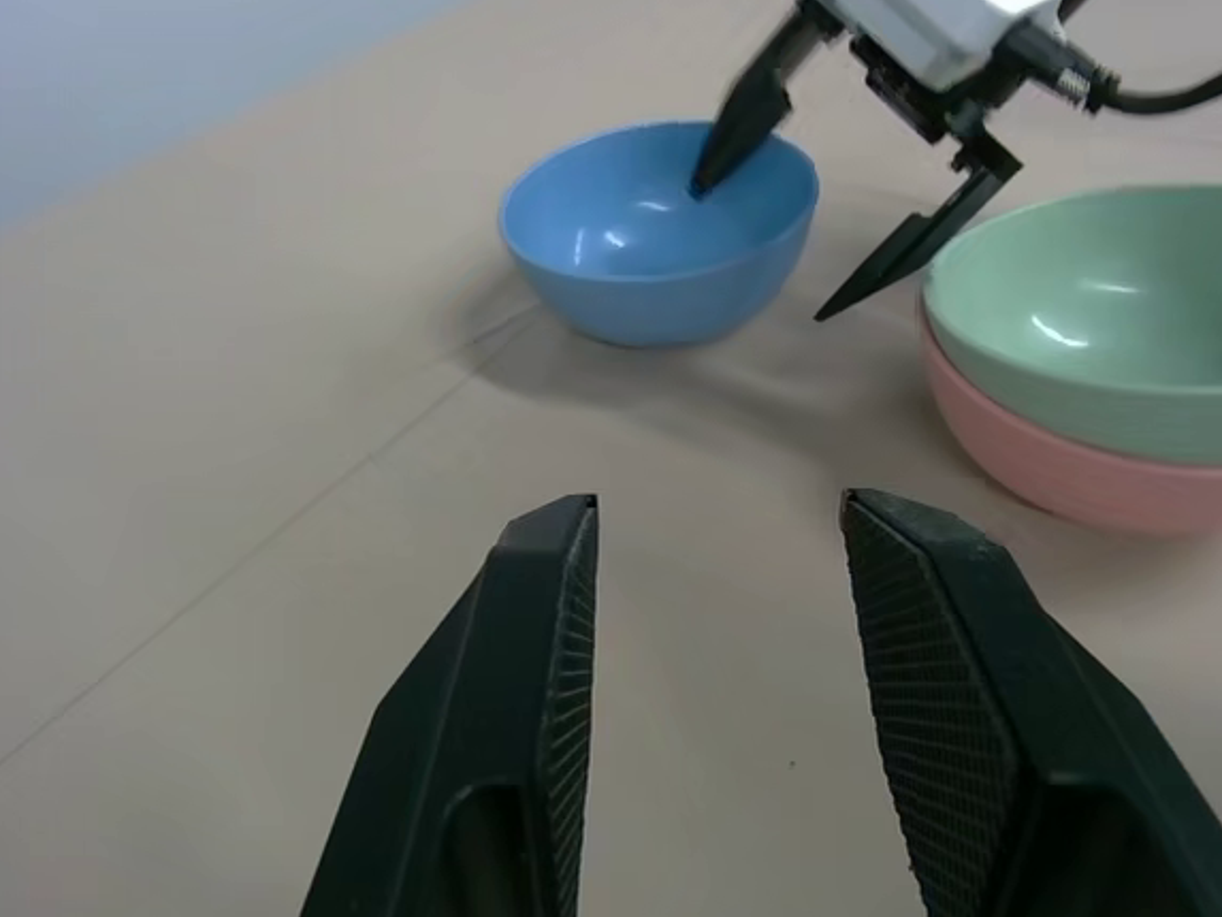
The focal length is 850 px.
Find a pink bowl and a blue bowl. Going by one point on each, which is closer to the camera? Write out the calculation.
Pink bowl: pixel (1073, 480), depth ≈ 23.4 cm
Blue bowl: pixel (694, 288), depth ≈ 31.4 cm
Compare the depths: 23.4 < 31.4
Closer to the camera: pink bowl
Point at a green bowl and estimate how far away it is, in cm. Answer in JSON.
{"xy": [1144, 320], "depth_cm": 30.0}
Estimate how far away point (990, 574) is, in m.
0.073
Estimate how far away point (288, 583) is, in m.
0.293
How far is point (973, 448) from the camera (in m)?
0.255
